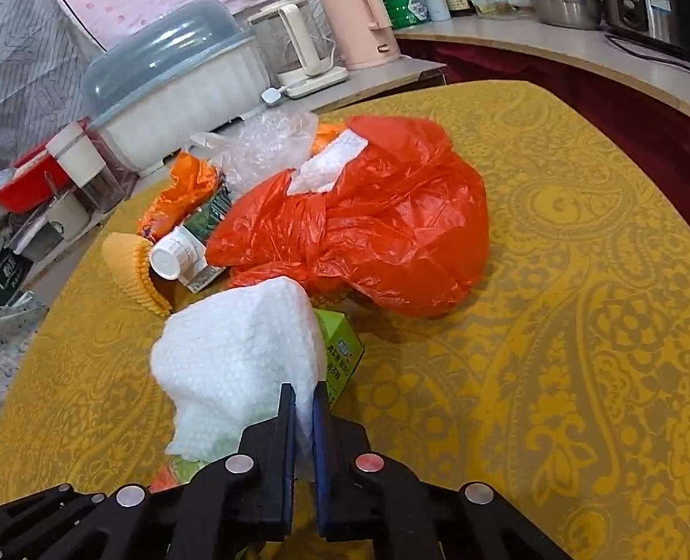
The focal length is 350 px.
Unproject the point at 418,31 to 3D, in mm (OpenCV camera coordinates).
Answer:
(193, -595, 674)

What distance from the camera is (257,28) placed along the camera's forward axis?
606 mm

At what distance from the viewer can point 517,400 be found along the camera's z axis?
0.130 metres

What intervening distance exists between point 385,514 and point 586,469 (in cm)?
9.9

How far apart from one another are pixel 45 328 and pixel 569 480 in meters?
0.527

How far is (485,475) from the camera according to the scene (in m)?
0.113

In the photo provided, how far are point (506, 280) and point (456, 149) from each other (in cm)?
15.6

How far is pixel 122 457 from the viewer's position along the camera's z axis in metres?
0.166

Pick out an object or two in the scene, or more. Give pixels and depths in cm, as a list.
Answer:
- paper towel (241, 364): 12.4 cm

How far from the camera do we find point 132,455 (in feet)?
0.544

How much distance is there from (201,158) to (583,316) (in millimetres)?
289

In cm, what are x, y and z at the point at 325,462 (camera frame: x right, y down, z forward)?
(-0.4, 4.5, 7.8)

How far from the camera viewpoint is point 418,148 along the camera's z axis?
5.41 inches

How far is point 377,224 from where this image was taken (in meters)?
0.147

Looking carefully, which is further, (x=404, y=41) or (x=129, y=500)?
(x=404, y=41)

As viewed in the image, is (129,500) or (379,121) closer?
(129,500)

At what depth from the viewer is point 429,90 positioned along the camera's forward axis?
407 millimetres

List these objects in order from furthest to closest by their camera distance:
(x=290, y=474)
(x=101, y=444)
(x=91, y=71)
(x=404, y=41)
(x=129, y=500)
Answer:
1. (x=404, y=41)
2. (x=91, y=71)
3. (x=101, y=444)
4. (x=290, y=474)
5. (x=129, y=500)
